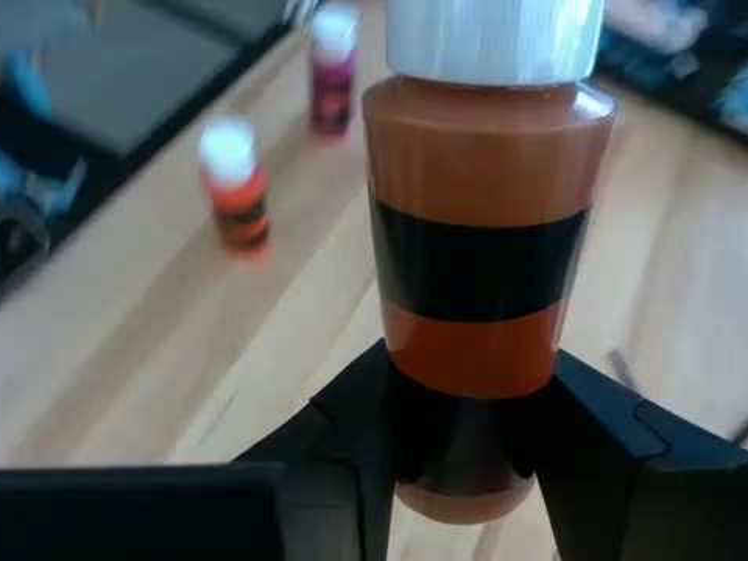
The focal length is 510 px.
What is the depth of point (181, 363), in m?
0.307
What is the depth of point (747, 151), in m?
0.495
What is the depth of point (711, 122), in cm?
49.2
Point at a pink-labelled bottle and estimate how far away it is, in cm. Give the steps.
Location: (337, 47)
Edge pixels: (313, 71), (355, 73)
Span in the image = √((355 - 313)² + (73 - 71)²) = 42 px
Actual span ≈ 2.9 cm
Depth = focal length × actual span / span in the image = 510 × 2.9 / 42 = 35.2 cm
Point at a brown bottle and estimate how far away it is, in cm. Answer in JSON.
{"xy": [490, 130], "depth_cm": 6.0}
